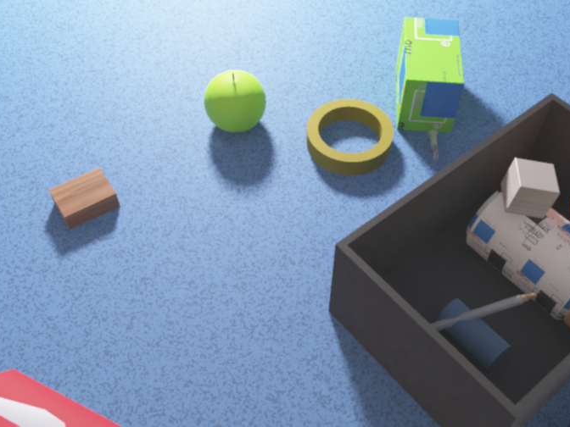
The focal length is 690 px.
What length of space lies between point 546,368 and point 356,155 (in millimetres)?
302

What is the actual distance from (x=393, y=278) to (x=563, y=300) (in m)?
0.166

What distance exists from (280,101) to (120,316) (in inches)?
13.60

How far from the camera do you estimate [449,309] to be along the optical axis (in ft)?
2.156

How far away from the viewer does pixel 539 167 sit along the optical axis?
2.126ft

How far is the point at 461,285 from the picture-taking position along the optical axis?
27.87 inches

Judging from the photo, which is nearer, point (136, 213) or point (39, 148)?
point (136, 213)

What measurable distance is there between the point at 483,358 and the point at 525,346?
0.058 m

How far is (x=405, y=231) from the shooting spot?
2.199ft

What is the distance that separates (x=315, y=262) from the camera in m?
0.728

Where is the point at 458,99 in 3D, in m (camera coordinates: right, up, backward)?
(0.201, 0.132, -0.795)

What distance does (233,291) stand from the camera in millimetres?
707

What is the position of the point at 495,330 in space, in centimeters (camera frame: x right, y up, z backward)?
(20.8, -11.6, -67.7)

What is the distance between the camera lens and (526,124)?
70.2cm

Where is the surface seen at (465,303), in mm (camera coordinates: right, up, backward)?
(182, -91, -695)

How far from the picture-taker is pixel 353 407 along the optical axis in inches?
24.94

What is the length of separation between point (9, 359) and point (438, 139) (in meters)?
0.534

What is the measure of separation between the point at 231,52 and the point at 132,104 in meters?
0.156

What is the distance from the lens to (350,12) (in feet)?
3.220
